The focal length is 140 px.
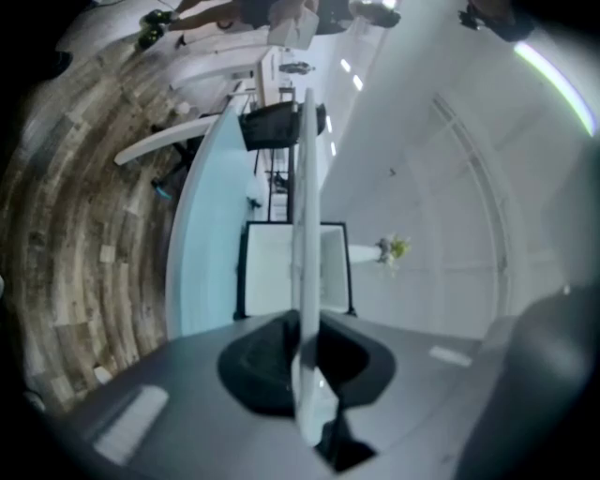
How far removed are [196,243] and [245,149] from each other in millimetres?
517

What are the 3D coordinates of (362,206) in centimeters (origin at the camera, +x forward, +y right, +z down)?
(362.7, 167.1, -91.8)

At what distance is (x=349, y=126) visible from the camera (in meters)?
2.172

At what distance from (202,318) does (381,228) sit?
3.803m

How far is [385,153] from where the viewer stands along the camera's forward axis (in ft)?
8.001

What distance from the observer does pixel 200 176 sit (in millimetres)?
288

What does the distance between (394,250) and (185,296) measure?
848 mm

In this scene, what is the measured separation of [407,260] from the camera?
2611 mm

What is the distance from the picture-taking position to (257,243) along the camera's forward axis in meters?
0.674

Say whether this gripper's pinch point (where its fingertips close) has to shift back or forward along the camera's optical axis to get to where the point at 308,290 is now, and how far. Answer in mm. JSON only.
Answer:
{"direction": "back", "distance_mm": 20}

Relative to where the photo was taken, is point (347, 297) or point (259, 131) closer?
point (347, 297)

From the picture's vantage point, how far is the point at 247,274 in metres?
0.534

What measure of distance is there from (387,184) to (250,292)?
3549 mm

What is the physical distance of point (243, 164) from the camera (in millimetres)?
571

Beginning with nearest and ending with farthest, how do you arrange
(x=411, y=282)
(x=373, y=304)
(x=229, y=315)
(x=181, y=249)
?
(x=181, y=249) < (x=229, y=315) < (x=411, y=282) < (x=373, y=304)

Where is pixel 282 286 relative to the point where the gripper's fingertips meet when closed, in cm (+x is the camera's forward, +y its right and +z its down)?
(60.1, -10.3, 18.7)

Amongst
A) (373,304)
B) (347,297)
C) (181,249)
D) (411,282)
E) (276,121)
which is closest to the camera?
(181,249)

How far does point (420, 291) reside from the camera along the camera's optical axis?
2.139 meters

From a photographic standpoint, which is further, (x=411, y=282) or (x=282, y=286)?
(x=411, y=282)

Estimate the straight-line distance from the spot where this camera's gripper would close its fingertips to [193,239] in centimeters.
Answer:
30.9

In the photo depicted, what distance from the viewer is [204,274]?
321mm

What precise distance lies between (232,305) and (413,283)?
3189mm

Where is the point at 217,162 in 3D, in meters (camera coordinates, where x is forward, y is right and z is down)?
(0.354, -0.250, -0.231)

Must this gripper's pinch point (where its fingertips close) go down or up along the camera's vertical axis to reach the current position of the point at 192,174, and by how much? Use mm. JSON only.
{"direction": "up", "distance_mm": 221}

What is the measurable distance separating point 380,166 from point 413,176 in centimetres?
78.6

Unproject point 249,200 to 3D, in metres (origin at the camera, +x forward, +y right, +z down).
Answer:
(0.700, -0.267, -0.210)

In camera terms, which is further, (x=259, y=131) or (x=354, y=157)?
(x=354, y=157)
